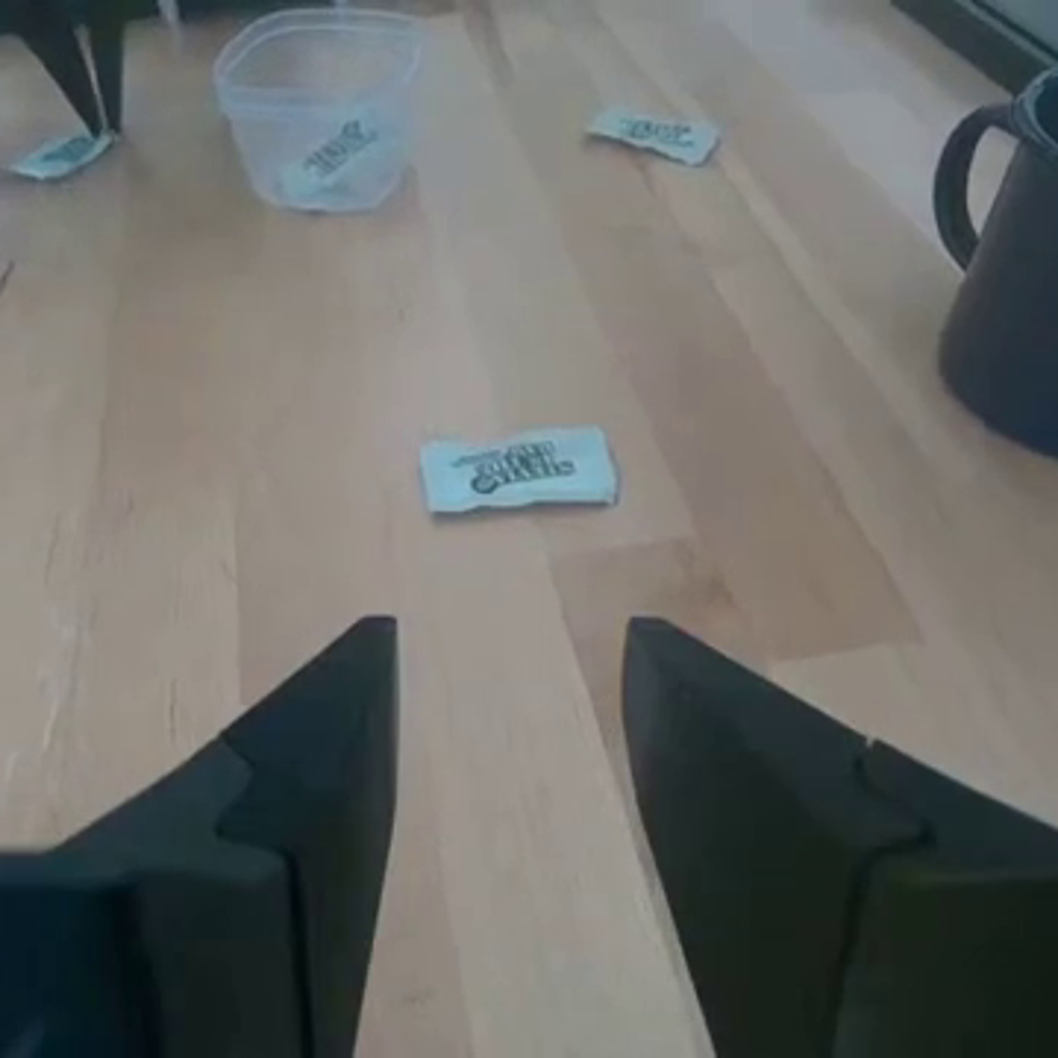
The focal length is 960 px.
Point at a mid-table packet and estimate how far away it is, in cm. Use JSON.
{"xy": [515, 468], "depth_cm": 31.2}
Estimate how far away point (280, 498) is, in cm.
31.0
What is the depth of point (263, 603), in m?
0.281
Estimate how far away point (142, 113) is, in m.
0.506
